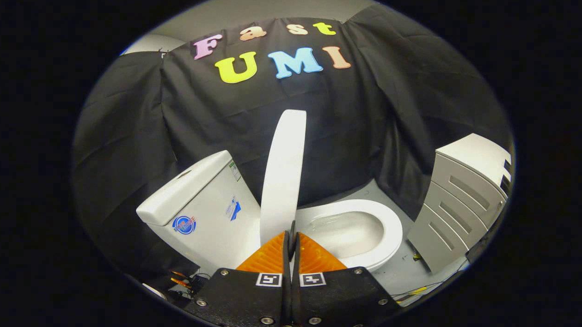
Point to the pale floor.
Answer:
(401,270)

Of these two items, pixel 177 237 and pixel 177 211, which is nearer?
pixel 177 237

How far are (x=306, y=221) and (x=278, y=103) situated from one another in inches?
34.73

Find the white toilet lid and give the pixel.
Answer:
[284,176]

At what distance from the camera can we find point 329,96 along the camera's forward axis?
1038 mm

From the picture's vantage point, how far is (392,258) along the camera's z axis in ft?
1.60

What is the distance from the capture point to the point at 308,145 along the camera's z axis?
1.08 m

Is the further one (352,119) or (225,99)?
(352,119)

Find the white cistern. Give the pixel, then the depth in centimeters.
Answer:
(202, 206), 27.3 centimeters

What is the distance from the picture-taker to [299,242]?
0.11 metres

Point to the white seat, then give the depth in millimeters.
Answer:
(392, 224), 336 millimeters

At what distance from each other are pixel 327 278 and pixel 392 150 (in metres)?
1.29

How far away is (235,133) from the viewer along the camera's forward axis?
3.131ft

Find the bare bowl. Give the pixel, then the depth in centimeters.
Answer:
[352, 230], 43.9 centimeters

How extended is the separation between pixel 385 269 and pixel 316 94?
1.34 m

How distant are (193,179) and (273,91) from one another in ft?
3.03

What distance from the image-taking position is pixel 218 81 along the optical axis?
33.44 inches

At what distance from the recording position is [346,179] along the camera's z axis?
1.22 m

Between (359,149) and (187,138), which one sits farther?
(359,149)

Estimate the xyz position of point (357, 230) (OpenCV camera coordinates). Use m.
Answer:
(0.225, 0.259, 0.434)

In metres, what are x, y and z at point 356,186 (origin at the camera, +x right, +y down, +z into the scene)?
(0.587, 0.237, 1.262)

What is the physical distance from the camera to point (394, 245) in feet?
0.88
